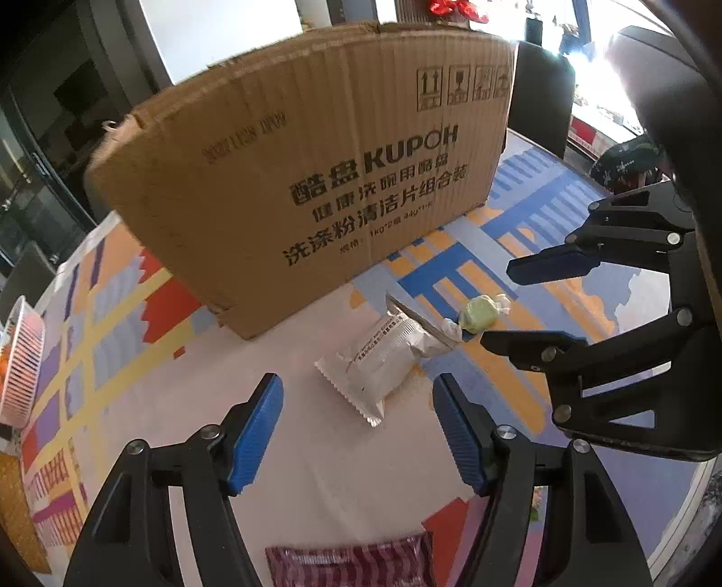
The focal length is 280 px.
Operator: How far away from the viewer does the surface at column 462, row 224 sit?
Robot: Close to 21 centimeters.
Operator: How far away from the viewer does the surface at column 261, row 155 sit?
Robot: Close to 9 centimeters.
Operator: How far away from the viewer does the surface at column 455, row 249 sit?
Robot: Close to 20 centimeters.
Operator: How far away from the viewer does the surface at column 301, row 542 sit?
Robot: Close to 12 centimeters.
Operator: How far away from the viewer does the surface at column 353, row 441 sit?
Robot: Close to 15 centimeters.
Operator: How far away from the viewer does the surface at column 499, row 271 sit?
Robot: Close to 19 centimeters.
